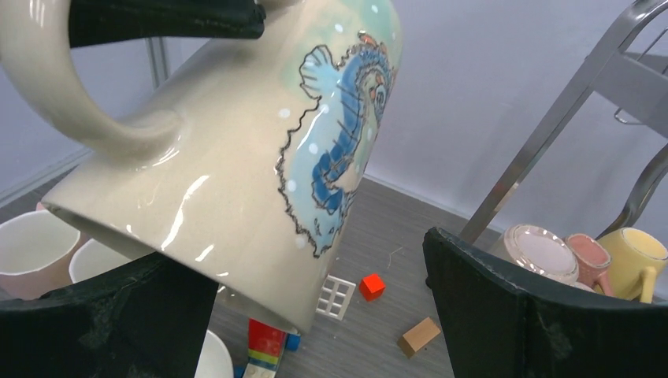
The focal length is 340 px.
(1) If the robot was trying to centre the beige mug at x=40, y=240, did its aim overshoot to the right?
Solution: Yes
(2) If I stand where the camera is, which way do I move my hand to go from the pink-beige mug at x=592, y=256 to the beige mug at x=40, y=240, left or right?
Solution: Left
